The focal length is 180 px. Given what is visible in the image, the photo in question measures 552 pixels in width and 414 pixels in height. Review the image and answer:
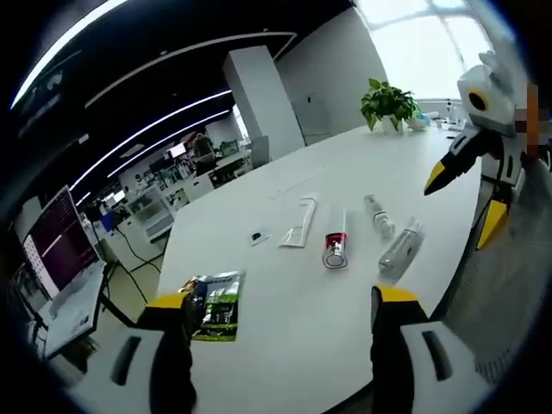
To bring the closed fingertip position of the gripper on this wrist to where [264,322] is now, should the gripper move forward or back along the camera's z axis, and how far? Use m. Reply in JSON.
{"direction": "forward", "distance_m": 0.105}

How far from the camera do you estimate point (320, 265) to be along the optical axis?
296 millimetres

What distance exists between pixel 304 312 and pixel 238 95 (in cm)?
334.9

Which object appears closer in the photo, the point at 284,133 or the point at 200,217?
the point at 200,217

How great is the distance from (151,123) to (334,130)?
432.4 cm

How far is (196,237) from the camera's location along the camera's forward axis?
0.57 meters

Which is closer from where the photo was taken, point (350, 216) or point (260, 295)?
point (260, 295)

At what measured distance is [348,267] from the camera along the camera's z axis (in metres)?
0.27

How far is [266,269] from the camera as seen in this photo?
332 mm

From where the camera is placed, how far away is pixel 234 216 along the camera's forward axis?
0.61m

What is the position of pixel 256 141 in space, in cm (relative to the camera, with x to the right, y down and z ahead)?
(-29.2, -84.5, 223.2)

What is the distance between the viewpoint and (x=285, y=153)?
3.05m

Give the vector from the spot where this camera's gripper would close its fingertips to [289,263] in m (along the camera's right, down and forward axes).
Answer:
(0.021, 0.053, 0.202)

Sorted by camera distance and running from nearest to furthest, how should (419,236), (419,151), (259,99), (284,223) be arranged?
(419,236) → (284,223) → (419,151) → (259,99)

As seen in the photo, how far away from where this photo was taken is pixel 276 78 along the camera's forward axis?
2583 mm

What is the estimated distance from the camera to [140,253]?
6.499 ft

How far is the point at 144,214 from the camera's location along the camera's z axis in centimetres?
153.9

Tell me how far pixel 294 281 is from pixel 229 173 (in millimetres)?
2571

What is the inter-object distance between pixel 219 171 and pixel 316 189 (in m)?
2.31

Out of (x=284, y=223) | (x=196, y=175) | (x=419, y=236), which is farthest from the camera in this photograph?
(x=196, y=175)

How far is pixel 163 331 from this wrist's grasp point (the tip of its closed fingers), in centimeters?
8.6

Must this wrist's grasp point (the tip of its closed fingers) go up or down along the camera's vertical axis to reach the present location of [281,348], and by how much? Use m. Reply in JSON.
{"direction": "down", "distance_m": 0.132}

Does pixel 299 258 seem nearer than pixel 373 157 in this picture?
Yes

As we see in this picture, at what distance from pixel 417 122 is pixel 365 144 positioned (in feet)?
1.45

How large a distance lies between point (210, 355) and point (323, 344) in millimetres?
166

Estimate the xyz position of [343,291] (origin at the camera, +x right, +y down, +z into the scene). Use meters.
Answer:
(0.093, 0.121, 0.232)

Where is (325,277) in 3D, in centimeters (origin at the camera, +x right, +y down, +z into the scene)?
(7.3, 11.1, 26.8)
